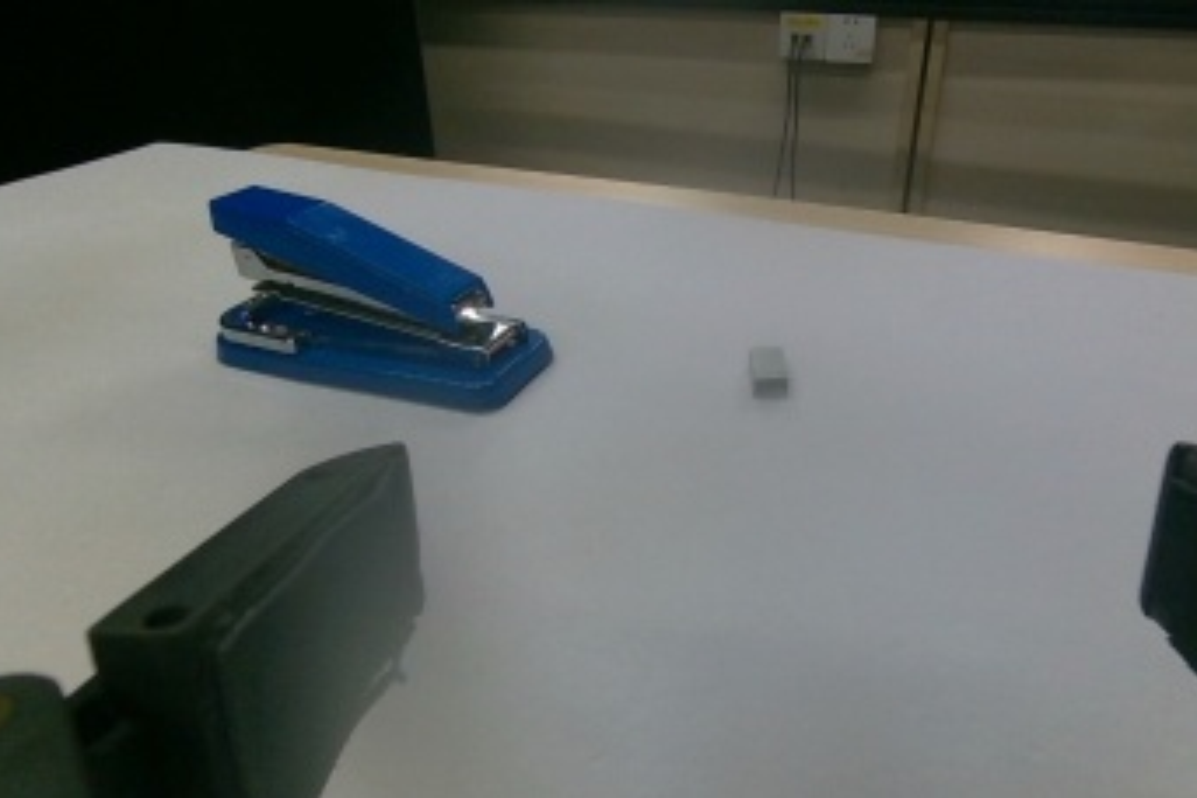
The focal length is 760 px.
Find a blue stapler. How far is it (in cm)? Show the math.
Pixel: (369, 320)
Edges: (243, 276), (545, 336)
Span in pixels = sqrt((545 - 243)^2 + (336 - 276)^2) = 308 px
Real span: about 12.6 cm
Distance = focal length * real span / span in pixels = 760 * 12.6 / 308 = 31.1 cm
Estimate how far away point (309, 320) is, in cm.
29.4
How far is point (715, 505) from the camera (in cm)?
23.1
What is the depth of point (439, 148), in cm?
166.0
